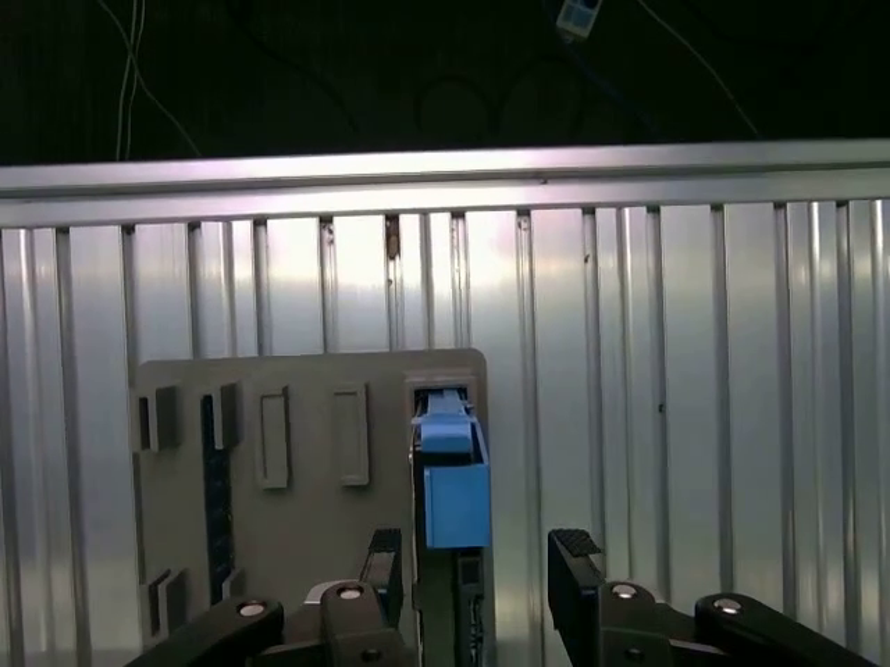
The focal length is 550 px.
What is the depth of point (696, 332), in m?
0.340
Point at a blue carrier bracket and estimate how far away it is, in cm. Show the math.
Position in the image: (449, 430)
Opposite edges: (423, 472), (488, 465)
Size in pixels = sqrt((488 - 423)**2 + (472 - 465)**2) = 65 px
Real size ~ 2.1 cm
Distance = focal length * real size / size in pixels = 550 * 2.1 / 65 = 17.8 cm
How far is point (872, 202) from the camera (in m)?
0.341
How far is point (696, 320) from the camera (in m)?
0.340
